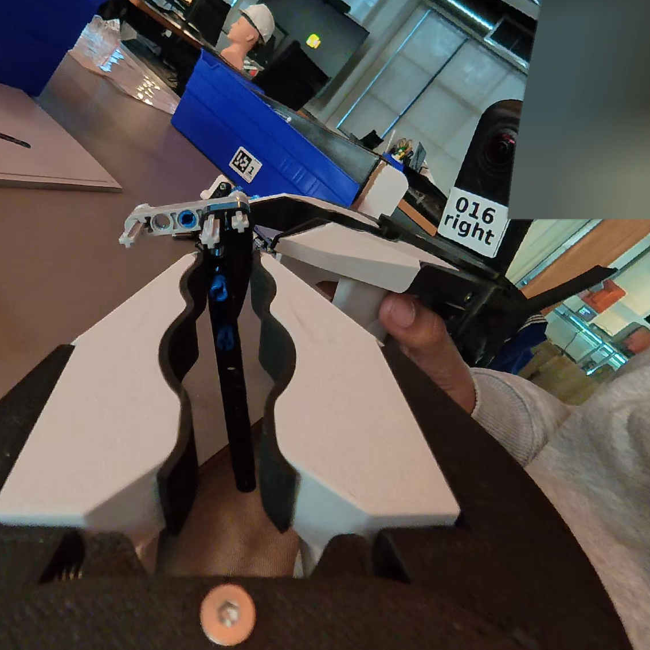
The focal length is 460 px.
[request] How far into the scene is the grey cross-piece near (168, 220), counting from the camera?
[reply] 13.6 cm.
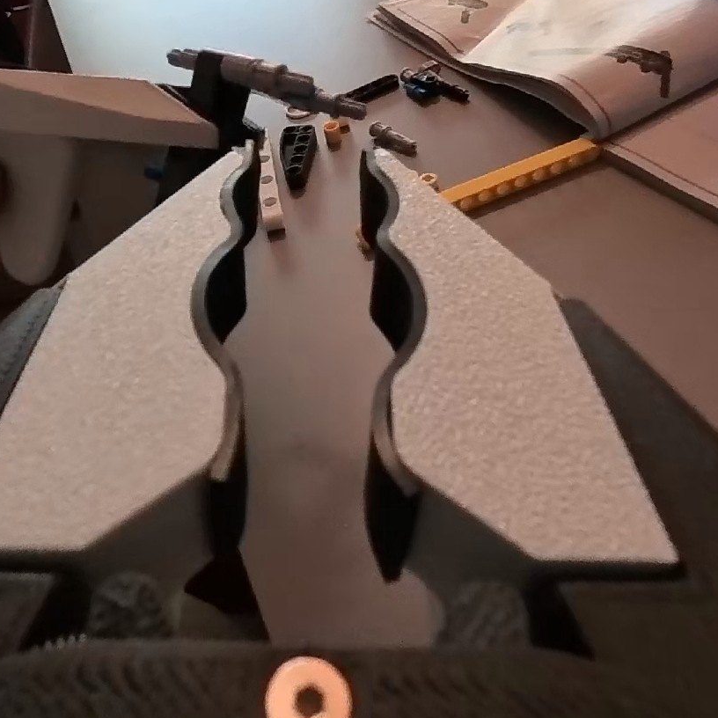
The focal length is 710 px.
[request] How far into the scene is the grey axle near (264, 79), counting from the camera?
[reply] 15.8 cm.
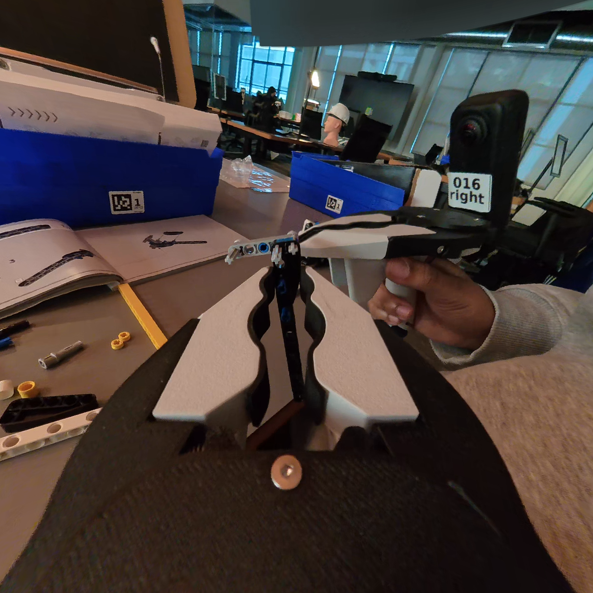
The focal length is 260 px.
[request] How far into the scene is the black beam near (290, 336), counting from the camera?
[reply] 14.8 cm.
